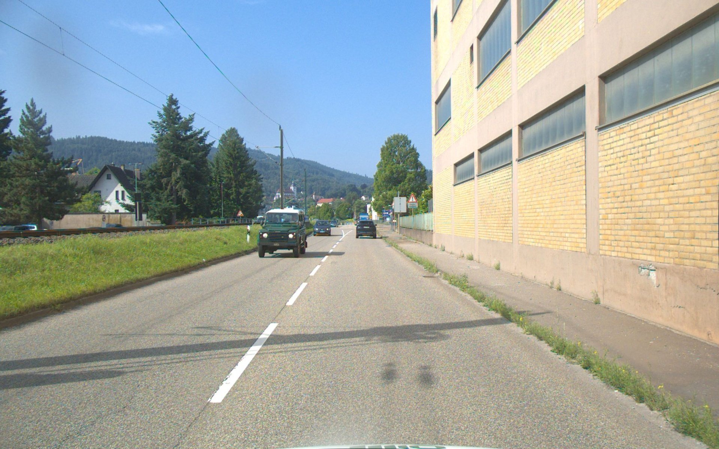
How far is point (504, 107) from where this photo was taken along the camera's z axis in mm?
17181

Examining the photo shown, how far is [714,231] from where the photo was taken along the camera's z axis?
7.16 metres

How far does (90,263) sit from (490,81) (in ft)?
41.3

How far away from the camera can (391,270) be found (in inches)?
744

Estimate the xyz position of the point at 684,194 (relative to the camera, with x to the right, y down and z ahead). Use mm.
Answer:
(4103, -331, 7764)

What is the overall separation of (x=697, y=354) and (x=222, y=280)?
38.0 feet

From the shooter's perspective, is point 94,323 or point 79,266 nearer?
point 94,323

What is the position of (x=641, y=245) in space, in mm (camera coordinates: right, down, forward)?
(4111, 348, 9004)

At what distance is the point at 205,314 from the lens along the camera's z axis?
32.7 ft

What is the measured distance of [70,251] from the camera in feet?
46.8

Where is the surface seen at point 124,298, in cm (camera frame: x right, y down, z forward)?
(-476, 146, 1192)

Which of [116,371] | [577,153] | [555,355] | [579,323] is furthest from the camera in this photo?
[577,153]

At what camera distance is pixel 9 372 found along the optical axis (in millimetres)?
6135

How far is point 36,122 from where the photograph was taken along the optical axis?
1900 inches

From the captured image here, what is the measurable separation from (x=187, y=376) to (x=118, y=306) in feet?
18.5

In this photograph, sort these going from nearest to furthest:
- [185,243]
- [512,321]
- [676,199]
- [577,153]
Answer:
1. [676,199]
2. [512,321]
3. [577,153]
4. [185,243]

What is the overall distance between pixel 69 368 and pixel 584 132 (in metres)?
8.99

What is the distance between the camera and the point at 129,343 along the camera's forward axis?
759 cm

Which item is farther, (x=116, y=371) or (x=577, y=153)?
(x=577, y=153)

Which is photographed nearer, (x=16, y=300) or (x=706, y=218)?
(x=706, y=218)

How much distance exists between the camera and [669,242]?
26.9 feet

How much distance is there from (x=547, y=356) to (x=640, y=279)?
299 centimetres

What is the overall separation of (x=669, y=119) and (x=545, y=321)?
125 inches
